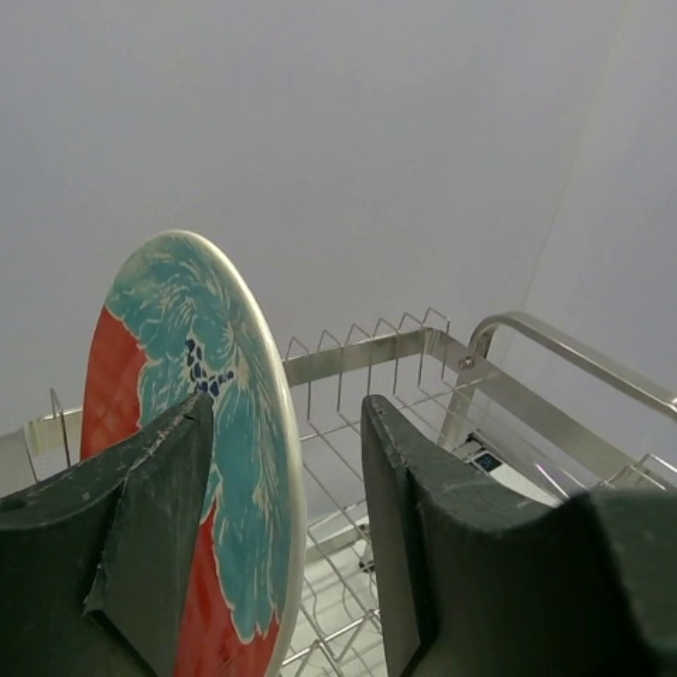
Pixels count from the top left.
- After a 7 in push forward along its pointing axis, is the end effector still shy of the plate located at x=181, y=330? Yes or no?
- No
- The plate located at x=181, y=330 - right of the hand or not? Yes or no?
- No
